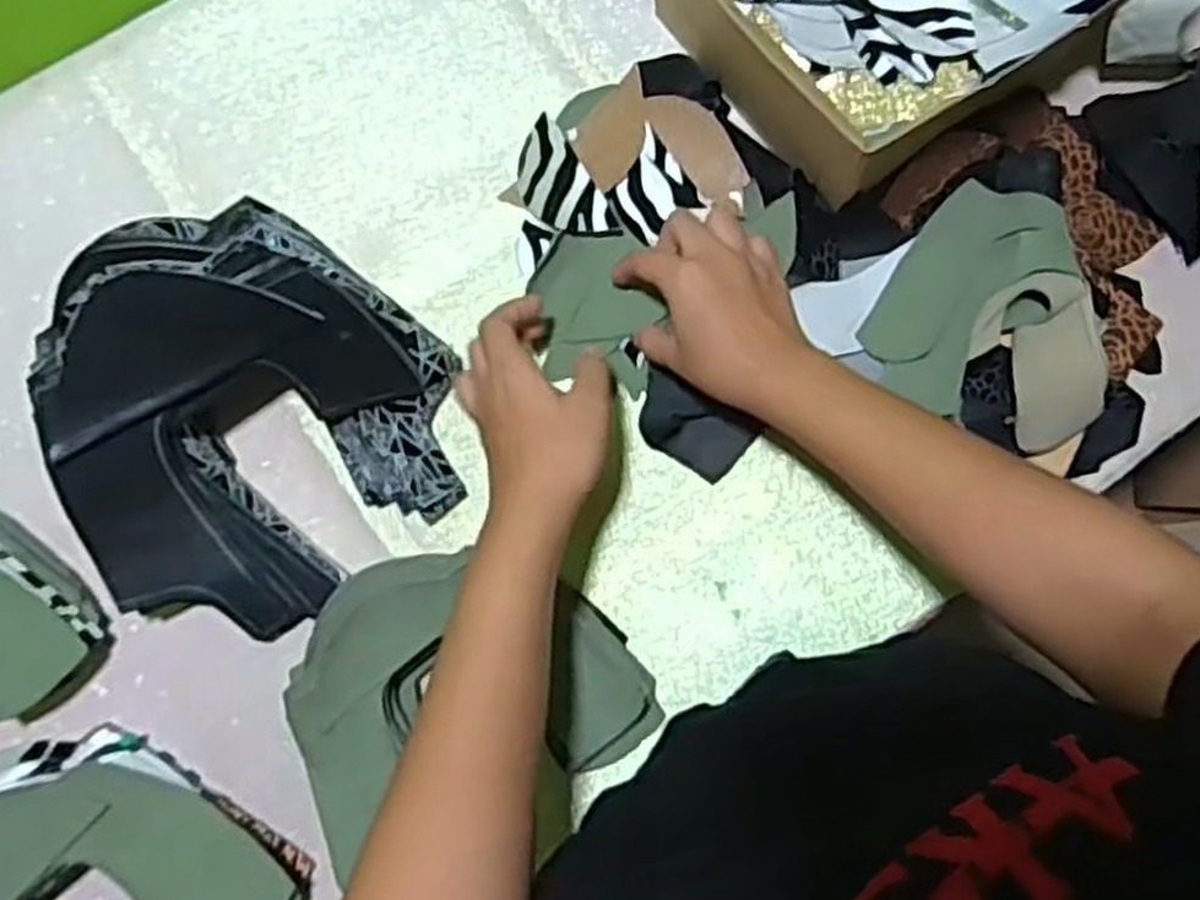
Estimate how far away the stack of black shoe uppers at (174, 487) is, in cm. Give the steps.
Edges: (250, 199), (252, 639)
True size ≈ 24.0 cm
Size in the image = √((252 - 250)² + (639 - 199)²) = 440 px
Focal length ≈ 980 px
Distance from the camera = focal length × true size / size in the image = 980 × 24.0 / 440 = 53.5 cm
